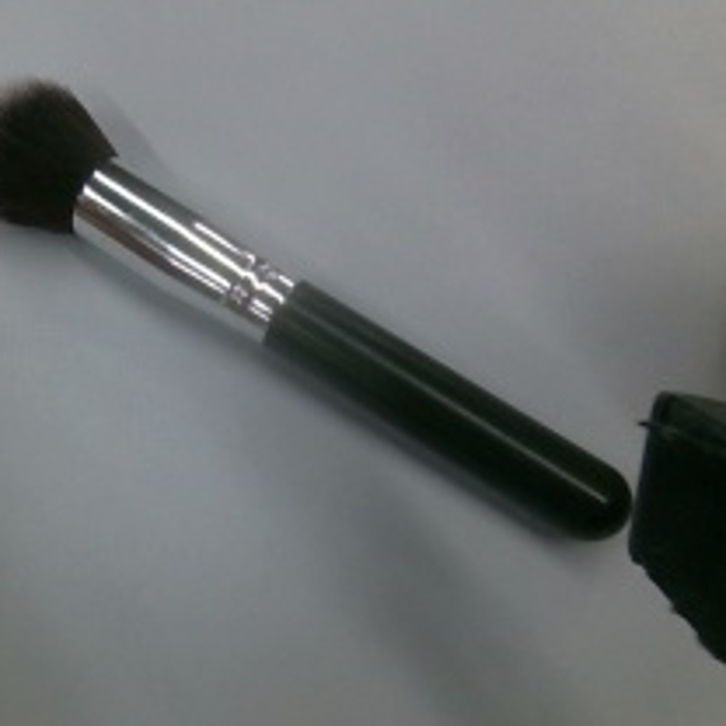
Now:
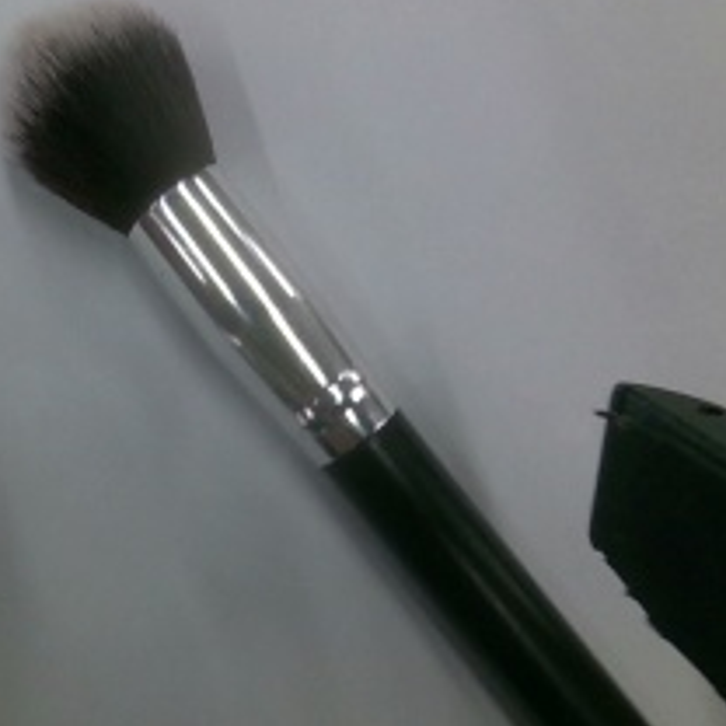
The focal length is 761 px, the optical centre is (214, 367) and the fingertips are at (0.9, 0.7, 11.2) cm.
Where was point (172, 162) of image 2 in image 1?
[86, 158]
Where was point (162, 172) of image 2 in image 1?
[80, 168]
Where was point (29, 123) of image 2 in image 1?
out of view
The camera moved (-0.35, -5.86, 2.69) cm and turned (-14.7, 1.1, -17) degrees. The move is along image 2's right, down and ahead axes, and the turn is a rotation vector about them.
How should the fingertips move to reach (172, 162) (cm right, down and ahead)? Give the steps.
Same point in image 1: (86, 158)
Lens distortion: small
Corrected for the turn = (86, 158) rotated by (14.7, -1.1, 17) degrees = (161, -107)
Disparity in y = -107 − 162 = -269 px
Pixels from centre = -107 − 367 = -474 px
Depth = (focal length × move down − pixels from centre × move ahead) / disparity = (761 × (-5.86) − (-474) × 2.69) / (-269) = (-4459.46 − (-1275.06)) / (-269) = -3184.4 / (-269) = 11.8 cm
Right of the camera = (x − centre x) × depth / focal length = (172 − 214) × 11.8 / 761 = -0.7 cm
Down from the camera = (y − centre y) × depth / focal length = (162 − 367) × 11.8 / 761 = -3.2 cm
From the fingertips = (right, down, depth) − fingertips = (-0.7, -3.2, 11.8) − (0.9, 0.7, 11.2) = (-1.6, -3.9, 0.6) cm
Is that point where the fingertips would close? no
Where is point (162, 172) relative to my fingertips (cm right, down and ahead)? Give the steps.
Same point in image 1: (80, 168)
Lens distortion: small
Corrected for the turn = (80, 168) rotated by (14.7, -1.1, 17) degrees = (152, -98)
Disparity in y = -98 − 172 = -270 px
Pixels from centre = -98 − 367 = -465 px
Depth = (focal length × move down − pixels from centre × move ahead) / disparity = (761 × (-5.86) − (-465) × 2.69) / (-270) = (-4459.46 − (-1250.85)) / (-270) = -3208.61 / (-270) = 11.9 cm
Right of the camera = (x − centre x) × depth / focal length = (162 − 214) × 11.9 / 761 = -0.8 cm
Down from the camera = (y − centre y) × depth / focal length = (172 − 367) × 11.9 / 761 = -3.0 cm
From the fingertips = (right, down, depth) − fingertips = (-0.8, -3.0, 11.9) − (0.9, 0.7, 11.2) = (-1.7, -3.7, 0.7) cm
Is that point where the fingertips would close? no
